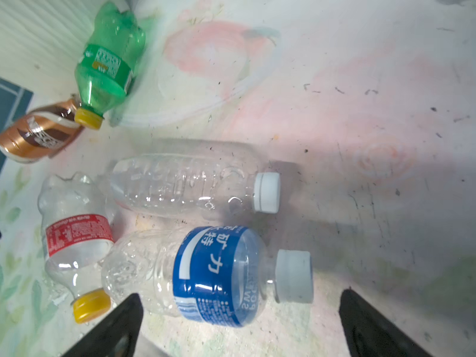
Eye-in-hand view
What depth would a depth sensor at the camera report for the blue-labelled bottle seen at 203,274 (m)?
0.108 meters.
Left of the end effector or right of it, where's the green bottle seen at 115,43?
Left.
How far must the jaws travel forward to reach the level of the green bottle seen at 115,43 (m)?
0.269 meters.
My hand camera: how far up or down to the green bottle seen at 115,43 from my aim (m)?
Up 0.127 meters.
In which direction and by how much should the end effector translate sideways to align with the blue-labelled bottle seen at 203,274 (m)?
Left 0.018 meters.
